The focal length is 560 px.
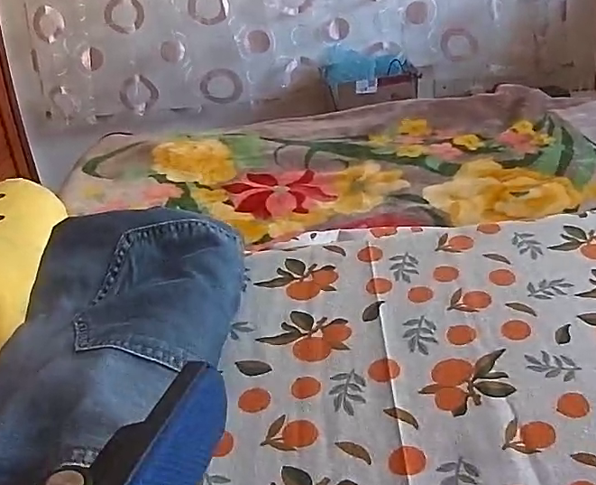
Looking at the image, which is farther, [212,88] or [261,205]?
[212,88]

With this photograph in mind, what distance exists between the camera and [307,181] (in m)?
1.16

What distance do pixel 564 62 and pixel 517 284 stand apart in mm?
2006

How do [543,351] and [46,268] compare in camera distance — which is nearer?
[543,351]

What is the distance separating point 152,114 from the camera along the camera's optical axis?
2.11 m

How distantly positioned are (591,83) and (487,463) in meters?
2.25

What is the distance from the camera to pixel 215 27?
1.95m

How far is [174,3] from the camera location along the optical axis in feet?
6.20

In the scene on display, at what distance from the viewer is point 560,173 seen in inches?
41.65

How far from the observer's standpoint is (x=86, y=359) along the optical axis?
0.30 m

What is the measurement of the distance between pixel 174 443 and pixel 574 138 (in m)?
1.32

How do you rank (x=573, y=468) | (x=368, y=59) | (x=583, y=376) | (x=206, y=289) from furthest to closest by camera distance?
(x=368, y=59), (x=206, y=289), (x=583, y=376), (x=573, y=468)

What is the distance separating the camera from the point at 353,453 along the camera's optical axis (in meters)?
0.30

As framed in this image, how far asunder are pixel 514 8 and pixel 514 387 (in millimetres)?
1990

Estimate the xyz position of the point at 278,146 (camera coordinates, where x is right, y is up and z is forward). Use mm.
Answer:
(-50, 223, 1309)

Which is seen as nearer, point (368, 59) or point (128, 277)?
point (128, 277)

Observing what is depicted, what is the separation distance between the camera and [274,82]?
2.07 metres

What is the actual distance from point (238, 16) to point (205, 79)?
26.7 cm

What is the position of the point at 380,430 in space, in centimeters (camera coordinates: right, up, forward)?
(4.5, -10.9, 30.9)

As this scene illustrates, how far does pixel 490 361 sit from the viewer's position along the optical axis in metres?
0.34

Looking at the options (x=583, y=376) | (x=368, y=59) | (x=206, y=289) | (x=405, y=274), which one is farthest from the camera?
(x=368, y=59)

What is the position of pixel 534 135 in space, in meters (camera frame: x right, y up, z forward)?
(0.551, 0.254, 1.220)

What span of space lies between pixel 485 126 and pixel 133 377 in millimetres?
1188
